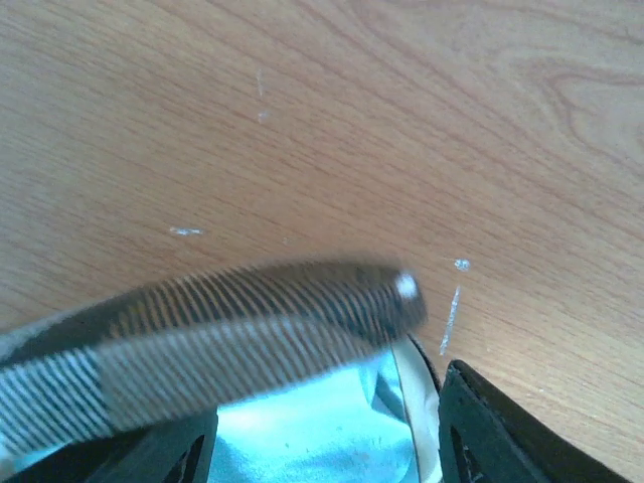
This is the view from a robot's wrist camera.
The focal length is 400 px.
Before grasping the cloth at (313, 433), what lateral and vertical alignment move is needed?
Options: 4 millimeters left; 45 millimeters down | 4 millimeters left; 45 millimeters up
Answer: 4 millimeters left; 45 millimeters down
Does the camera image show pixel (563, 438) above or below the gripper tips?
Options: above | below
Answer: below
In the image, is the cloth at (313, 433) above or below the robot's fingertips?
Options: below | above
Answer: below
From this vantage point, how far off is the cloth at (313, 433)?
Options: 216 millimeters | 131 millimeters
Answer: 131 millimeters
